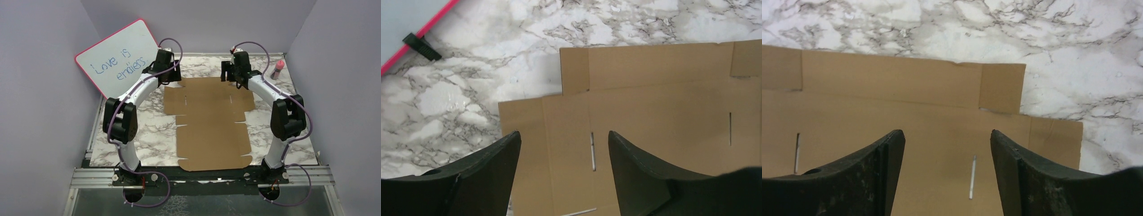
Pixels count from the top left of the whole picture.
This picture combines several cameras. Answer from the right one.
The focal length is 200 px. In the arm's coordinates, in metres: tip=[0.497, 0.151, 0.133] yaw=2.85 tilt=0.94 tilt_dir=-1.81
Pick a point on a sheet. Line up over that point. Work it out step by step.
Sheet: at (896, 108)
Going straight down, the gripper lands at: (957, 129)
Offset right in the image ~ -0.084 m
Offset up in the image ~ 0.029 m
Image right, in the arm's axes = (cos(yaw), sin(yaw)) = (cos(2.85), sin(2.85)) = (-0.958, 0.287)
Image up, in the arm's axes = (-sin(yaw), cos(yaw)) = (-0.287, -0.958)
Move = offset right * image right + offset up * image up = -0.084 * (-0.958, 0.287) + 0.029 * (-0.287, -0.958) = (0.072, -0.052) m
New position = tip + move = (0.497, 0.151) + (0.072, -0.052) = (0.569, 0.099) m
Distance to move = sqrt(0.072**2 + (-0.052)**2) = 0.089 m
Lined up to begin with (within 0.02 m)? 0.089 >= 0.02, so no
